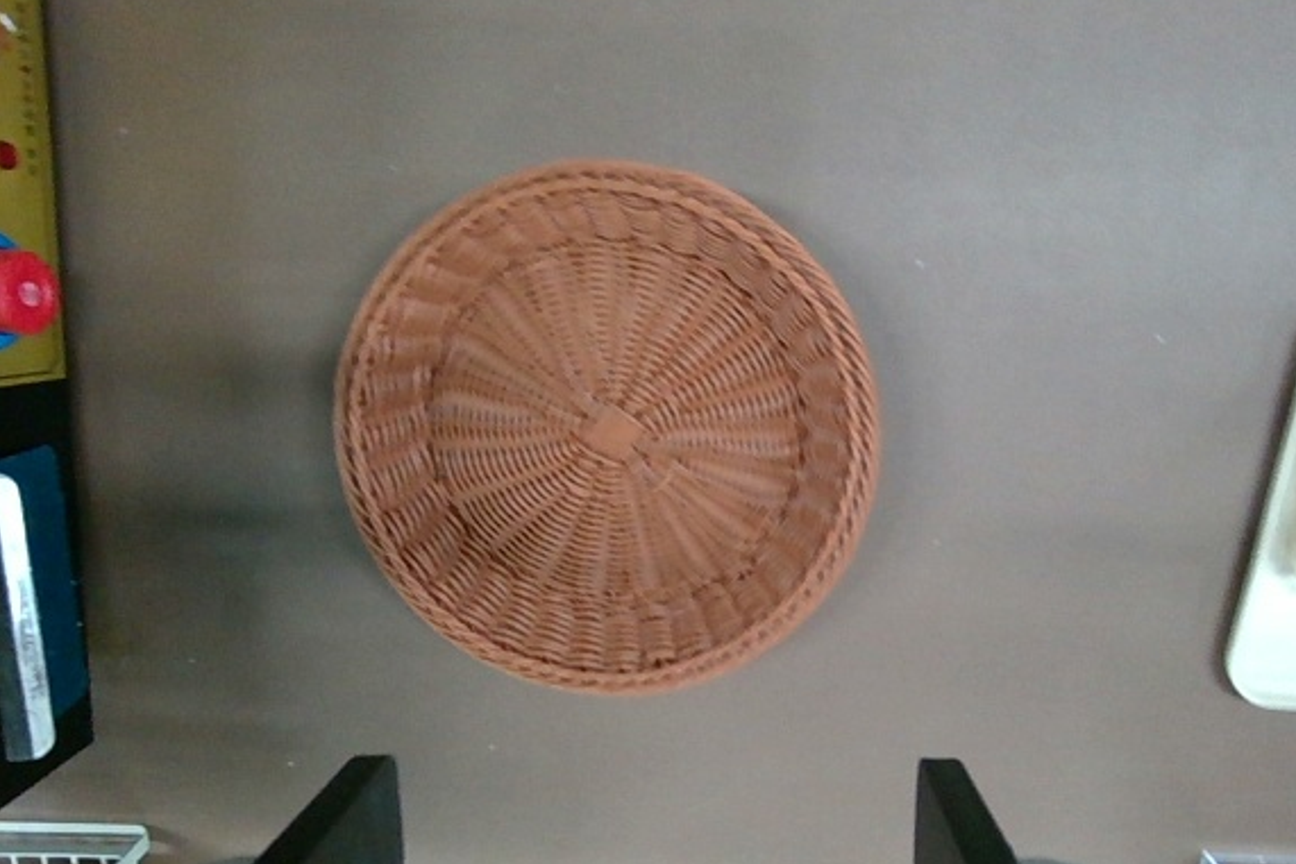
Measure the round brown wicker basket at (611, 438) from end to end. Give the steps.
Physical span ≈ 28.8 cm
Endpoints: (337, 426), (877, 426)
Span in the image = 877 − 337 = 540 px
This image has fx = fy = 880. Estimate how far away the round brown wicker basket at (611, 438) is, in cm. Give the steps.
Depth = focal length × physical span ÷ span in the image = 880 × 28.8 ÷ 540 = 46.9 cm
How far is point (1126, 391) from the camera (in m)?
0.526
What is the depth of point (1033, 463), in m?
0.536
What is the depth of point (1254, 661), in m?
0.570
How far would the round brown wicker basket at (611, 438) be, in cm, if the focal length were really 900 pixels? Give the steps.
Depth = focal length × physical span ÷ span in the image = 900 × 28.8 ÷ 540 = 48.0 cm
